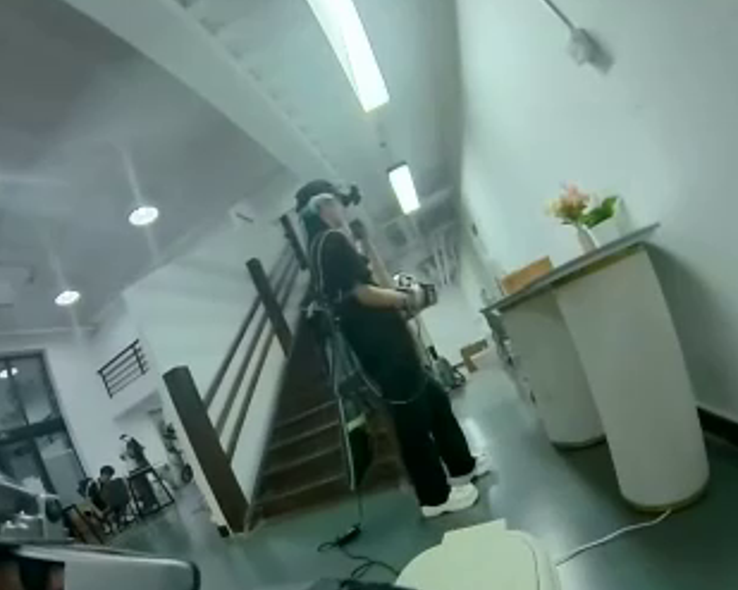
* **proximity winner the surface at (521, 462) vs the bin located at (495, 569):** bin located at (495, 569)
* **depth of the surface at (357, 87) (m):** 2.332
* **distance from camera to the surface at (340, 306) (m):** 1.472
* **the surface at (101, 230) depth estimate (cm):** 523.2
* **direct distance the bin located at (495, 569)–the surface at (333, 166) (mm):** 3791
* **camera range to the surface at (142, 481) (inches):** 186.5
